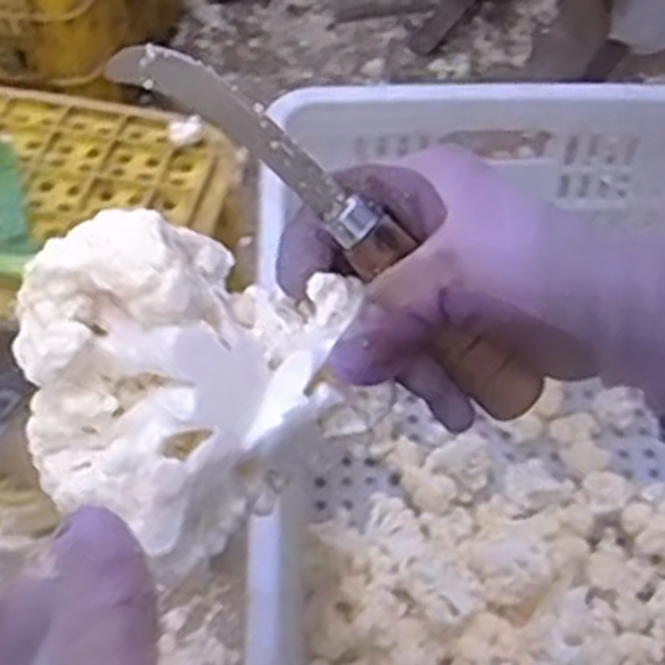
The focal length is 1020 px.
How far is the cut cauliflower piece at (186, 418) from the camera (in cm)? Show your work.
Opposite edges: (163, 216), (163, 584)
True span parallel to the image plane ≈ 12.0 cm
Span in the image = 584 - 216 = 368 px
Depth = focal length × true span / span in the image = 1020 × 12.0 / 368 = 33.3 cm
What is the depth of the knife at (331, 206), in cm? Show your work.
Opposite edges: (134, 45), (537, 400)
True span parallel to the image plane ≈ 18.1 cm
Span in the image = √((537 - 134)² + (400 - 45)²) = 537 px
Depth = focal length × true span / span in the image = 1020 × 18.1 / 537 = 34.4 cm
